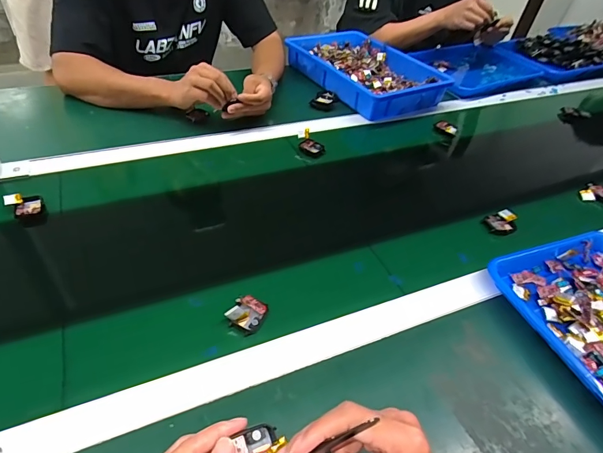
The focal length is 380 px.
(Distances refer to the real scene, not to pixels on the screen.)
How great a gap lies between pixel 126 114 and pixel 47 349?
1.797ft

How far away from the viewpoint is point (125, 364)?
402 mm

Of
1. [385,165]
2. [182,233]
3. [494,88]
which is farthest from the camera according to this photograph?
[385,165]

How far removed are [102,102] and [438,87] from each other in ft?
2.346

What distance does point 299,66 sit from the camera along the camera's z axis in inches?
38.08

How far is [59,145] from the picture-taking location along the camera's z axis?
79.4 cm

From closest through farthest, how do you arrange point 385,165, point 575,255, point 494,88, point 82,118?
point 575,255, point 82,118, point 494,88, point 385,165

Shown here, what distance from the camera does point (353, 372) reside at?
0.422 m

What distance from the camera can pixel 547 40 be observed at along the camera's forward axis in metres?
1.248

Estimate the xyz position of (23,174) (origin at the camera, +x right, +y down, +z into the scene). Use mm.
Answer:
(-447, -83, 578)

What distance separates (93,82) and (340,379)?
694 mm

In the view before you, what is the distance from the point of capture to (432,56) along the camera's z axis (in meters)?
1.112

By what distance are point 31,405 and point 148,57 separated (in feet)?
2.610

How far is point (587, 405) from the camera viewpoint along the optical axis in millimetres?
443

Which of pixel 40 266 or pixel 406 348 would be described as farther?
pixel 40 266

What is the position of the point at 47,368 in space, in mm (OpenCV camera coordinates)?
(-268, 149, 380)

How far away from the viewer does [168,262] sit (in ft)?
3.784

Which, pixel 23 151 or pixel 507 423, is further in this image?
pixel 23 151

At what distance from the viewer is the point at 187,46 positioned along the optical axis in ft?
3.007

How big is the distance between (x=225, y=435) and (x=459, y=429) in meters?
0.245

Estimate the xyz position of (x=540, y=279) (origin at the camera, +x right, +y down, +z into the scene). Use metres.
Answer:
(0.326, 0.073, 0.552)

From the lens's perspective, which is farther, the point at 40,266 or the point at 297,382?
the point at 40,266

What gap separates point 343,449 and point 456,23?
1.070 m
